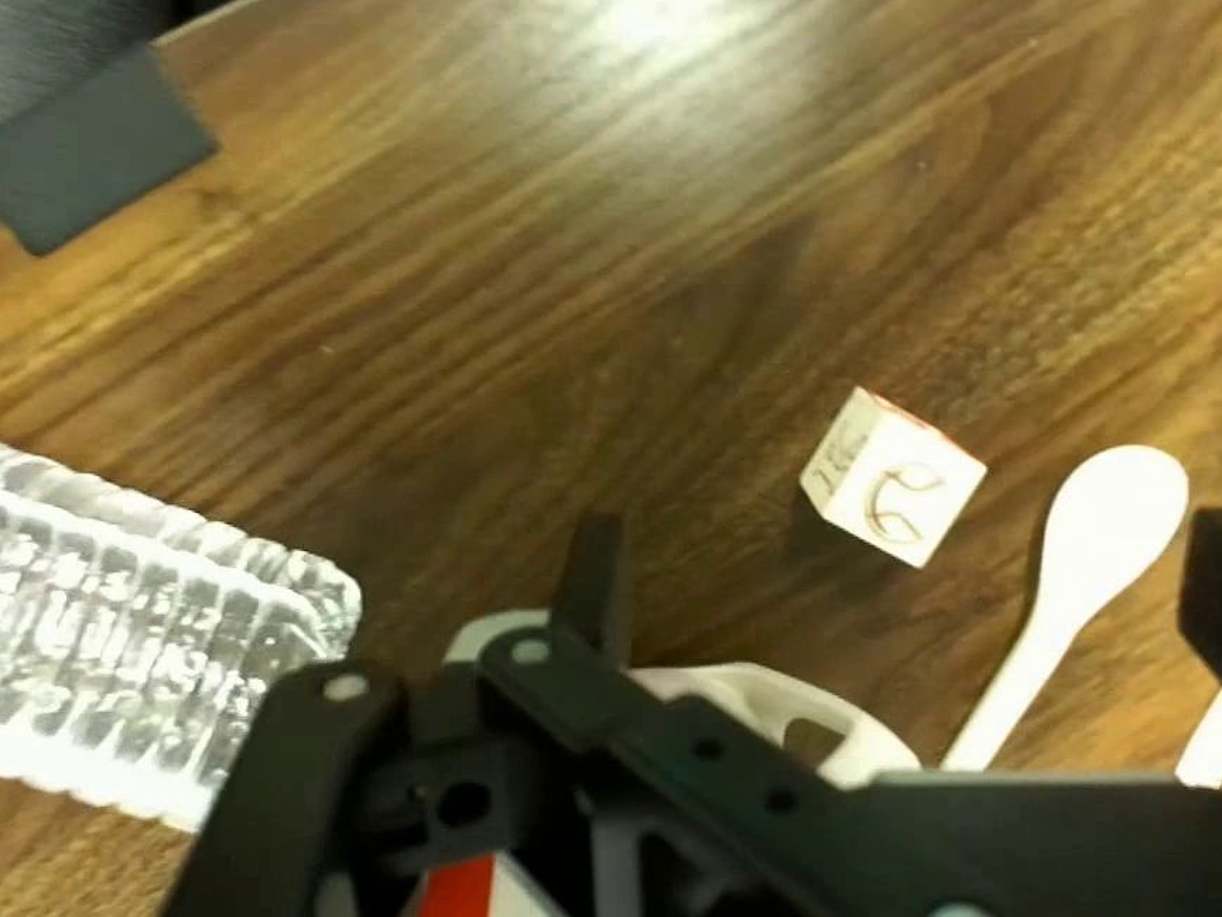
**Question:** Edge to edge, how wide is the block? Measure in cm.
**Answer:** 4.0

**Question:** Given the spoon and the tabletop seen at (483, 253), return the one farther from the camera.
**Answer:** spoon

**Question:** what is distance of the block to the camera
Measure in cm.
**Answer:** 25.3

